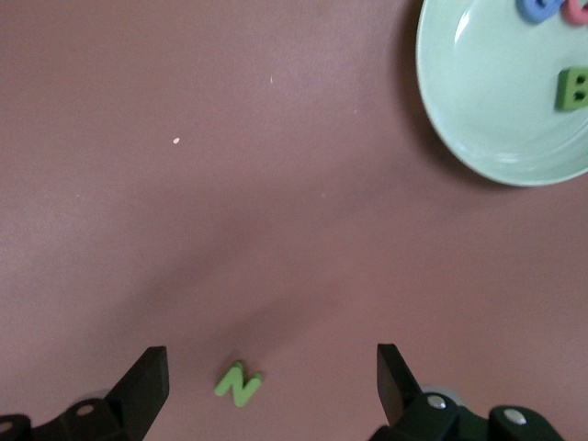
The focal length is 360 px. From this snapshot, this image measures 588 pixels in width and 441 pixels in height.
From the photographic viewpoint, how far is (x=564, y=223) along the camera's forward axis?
0.304 m

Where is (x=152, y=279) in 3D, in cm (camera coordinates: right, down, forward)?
(-11.2, 4.5, 27.8)

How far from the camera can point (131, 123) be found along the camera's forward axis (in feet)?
0.827

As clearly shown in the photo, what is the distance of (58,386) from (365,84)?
0.343 meters

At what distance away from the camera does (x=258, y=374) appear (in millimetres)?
304

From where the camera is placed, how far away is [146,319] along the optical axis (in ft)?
0.935

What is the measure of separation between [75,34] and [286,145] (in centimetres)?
15.9

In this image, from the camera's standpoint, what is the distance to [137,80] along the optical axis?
0.808ft

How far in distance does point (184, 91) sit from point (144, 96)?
28 millimetres

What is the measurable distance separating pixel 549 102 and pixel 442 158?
0.094 meters

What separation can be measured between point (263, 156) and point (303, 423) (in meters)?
0.241

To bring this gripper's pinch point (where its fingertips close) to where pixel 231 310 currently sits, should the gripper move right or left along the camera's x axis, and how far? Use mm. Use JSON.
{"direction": "left", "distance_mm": 42}

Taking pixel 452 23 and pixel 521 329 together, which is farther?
pixel 521 329

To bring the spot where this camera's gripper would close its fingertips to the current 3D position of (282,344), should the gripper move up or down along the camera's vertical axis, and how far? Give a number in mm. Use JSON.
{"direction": "down", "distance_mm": 45}

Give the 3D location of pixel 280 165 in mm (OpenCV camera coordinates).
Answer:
(-12, -42, 269)

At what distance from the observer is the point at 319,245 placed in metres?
0.286

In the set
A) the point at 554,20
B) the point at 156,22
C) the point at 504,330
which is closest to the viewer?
the point at 156,22

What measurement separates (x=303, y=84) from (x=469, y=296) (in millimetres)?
227

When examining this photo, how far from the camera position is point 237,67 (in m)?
0.251

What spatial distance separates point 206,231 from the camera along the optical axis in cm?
27.4

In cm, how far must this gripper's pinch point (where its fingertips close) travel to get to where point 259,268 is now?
12.5

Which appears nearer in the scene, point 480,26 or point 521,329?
point 480,26

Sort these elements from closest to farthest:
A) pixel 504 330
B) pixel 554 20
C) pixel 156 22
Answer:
pixel 156 22 < pixel 554 20 < pixel 504 330

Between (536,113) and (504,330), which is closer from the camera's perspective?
(536,113)

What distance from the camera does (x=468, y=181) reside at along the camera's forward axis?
286mm

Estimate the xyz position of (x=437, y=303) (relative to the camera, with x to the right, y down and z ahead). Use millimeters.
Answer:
(123, 71, 308)

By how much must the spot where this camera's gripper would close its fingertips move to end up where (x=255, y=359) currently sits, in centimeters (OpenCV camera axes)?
(-2.4, 5.8, 13.9)
